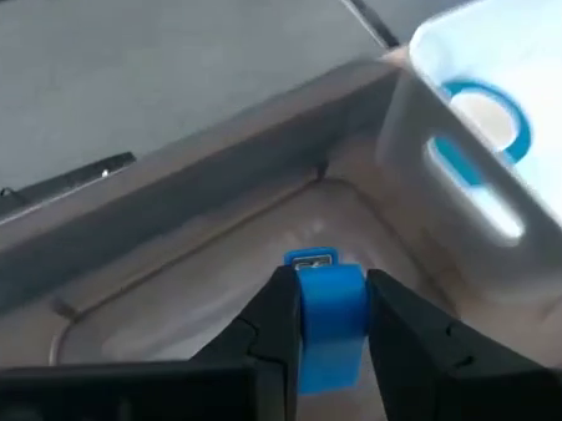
What's the range from the camera to the surface at (492, 318), in centimetres?
Answer:
20.8
Identify whichever of the surface at (537, 314) and the surface at (420, 369) lies farther from the camera.
Answer:
surface at (537, 314)
From this vantage point, how far off is the surface at (310, 417), in centimetres?
Answer:
18.0
How far into the scene is the surface at (379, 313), counting from the camera, in centimetres?
Answer:
8.6
